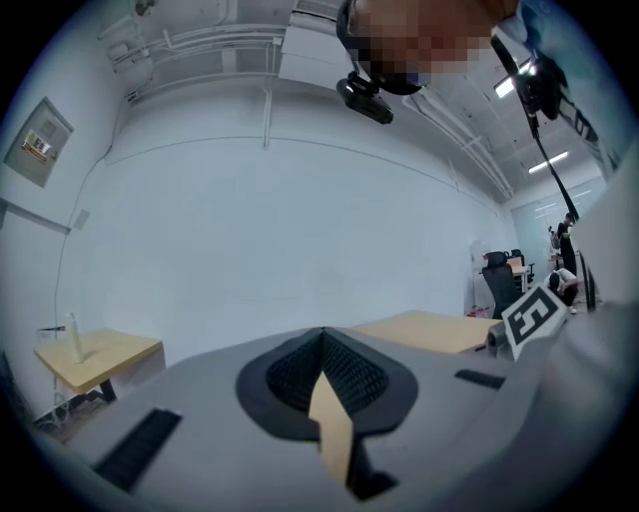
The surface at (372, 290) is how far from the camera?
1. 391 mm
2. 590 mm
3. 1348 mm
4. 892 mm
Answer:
4.
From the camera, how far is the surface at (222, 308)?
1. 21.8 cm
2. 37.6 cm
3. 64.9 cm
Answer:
3.
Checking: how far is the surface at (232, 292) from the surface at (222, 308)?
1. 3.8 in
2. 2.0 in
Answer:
1.
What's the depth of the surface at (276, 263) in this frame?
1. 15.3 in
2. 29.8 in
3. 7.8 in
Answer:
2.
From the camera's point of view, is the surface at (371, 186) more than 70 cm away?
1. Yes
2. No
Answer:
1.
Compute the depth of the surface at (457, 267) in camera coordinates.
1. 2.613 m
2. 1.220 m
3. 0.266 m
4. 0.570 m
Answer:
2.
